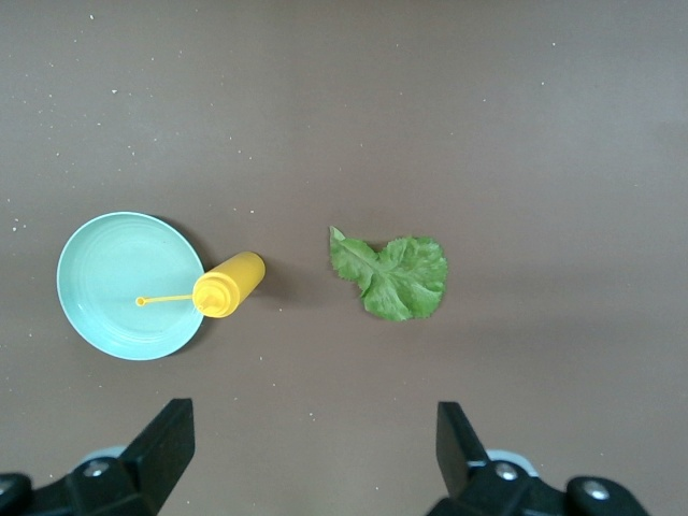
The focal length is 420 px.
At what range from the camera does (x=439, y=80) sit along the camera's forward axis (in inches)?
19.98

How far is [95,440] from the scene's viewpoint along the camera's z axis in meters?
0.605

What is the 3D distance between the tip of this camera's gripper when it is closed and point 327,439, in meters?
0.475

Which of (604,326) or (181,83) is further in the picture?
(604,326)

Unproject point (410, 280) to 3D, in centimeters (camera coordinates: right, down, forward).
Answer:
(8.3, 2.6, 54.3)

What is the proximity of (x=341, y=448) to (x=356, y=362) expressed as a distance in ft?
0.441

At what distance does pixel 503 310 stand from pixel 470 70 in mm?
309

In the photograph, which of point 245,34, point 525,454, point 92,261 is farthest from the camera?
point 525,454

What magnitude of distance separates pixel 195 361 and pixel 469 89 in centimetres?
51.0

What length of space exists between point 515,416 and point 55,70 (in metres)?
0.759

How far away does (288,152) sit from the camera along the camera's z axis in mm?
527

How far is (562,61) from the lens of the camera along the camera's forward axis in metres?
0.500

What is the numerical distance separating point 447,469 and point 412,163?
17.29 inches

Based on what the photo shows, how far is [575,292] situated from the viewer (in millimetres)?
549

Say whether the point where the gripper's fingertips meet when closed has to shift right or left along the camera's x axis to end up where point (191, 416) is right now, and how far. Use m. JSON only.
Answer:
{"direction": "left", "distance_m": 0.047}

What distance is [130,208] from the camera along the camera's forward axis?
0.544 metres

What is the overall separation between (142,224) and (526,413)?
0.580 m

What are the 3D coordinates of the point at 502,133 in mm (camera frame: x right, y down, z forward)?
(195, -157, 517)

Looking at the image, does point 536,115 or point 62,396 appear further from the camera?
point 62,396

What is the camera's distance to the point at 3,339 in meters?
0.581

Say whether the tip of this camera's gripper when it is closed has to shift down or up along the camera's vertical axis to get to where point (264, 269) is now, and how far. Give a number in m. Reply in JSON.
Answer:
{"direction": "up", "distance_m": 0.047}

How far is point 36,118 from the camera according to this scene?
20.74 inches

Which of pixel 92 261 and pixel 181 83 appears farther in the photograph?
pixel 92 261

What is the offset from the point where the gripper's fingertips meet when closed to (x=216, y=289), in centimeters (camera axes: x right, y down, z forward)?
(-11.5, -3.1, 23.8)

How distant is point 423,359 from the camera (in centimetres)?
57.1

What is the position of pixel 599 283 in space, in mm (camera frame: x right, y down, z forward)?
(334, 31, 546)

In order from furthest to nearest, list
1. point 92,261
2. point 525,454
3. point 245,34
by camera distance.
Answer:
point 525,454 → point 92,261 → point 245,34
